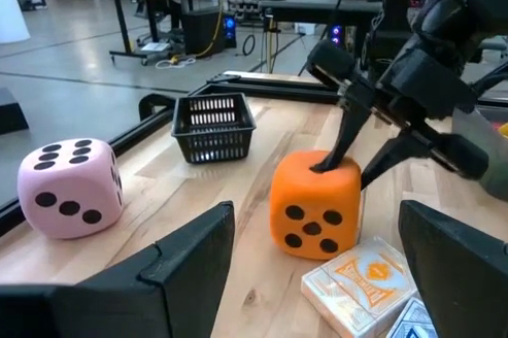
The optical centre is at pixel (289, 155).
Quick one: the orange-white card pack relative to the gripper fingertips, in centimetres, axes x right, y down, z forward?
(4.6, 8.9, 15.8)
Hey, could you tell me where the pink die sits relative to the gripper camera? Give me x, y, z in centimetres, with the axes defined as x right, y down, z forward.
(-20.7, 2.6, 31.3)
